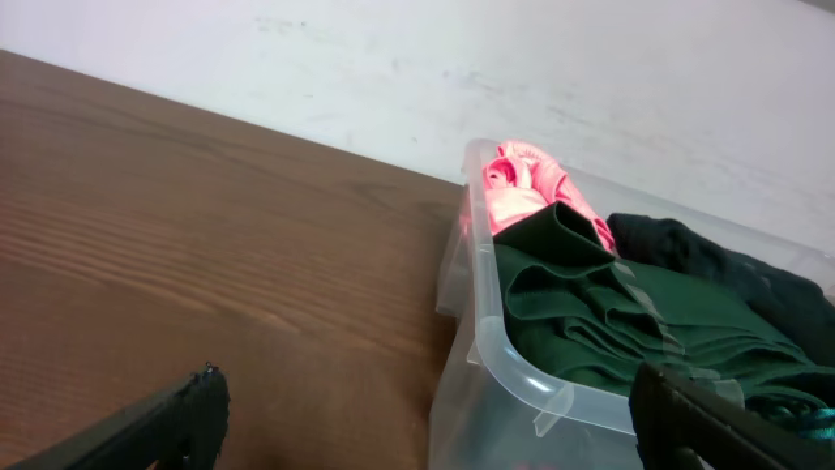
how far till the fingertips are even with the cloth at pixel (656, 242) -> 0.216 m ahead.
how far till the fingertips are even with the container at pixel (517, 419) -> 0.047 m ahead.
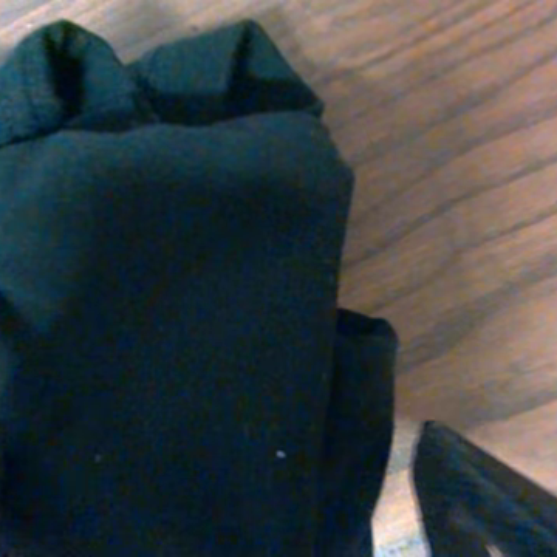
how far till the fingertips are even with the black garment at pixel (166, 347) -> 0.010 m ahead.
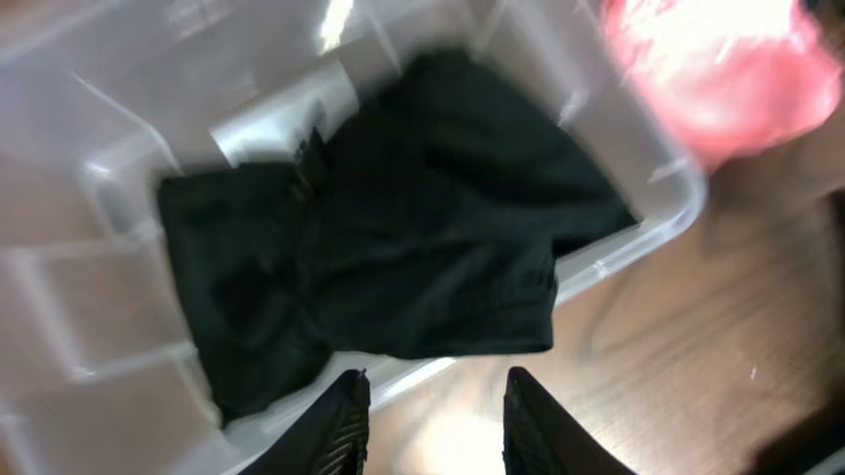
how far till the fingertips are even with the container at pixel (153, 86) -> 0.242 m ahead.
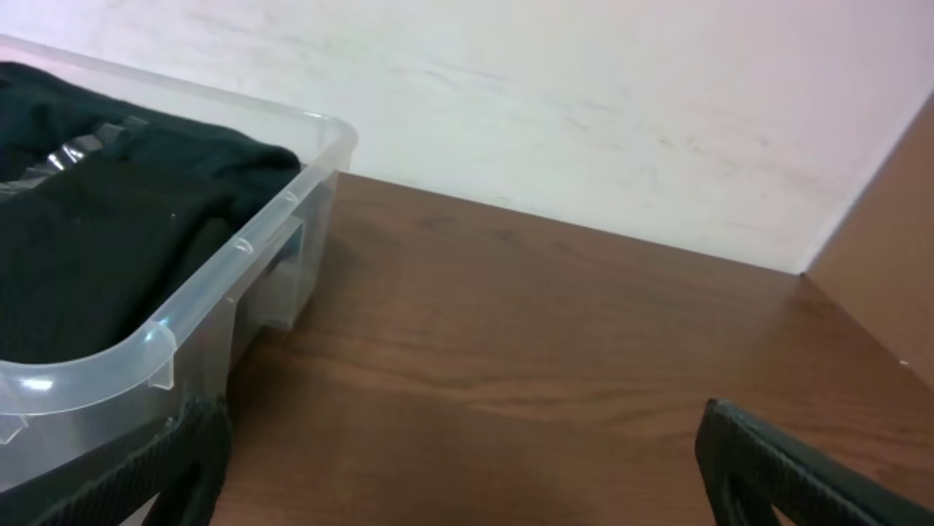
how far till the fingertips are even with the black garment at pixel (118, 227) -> 0.095 m ahead.
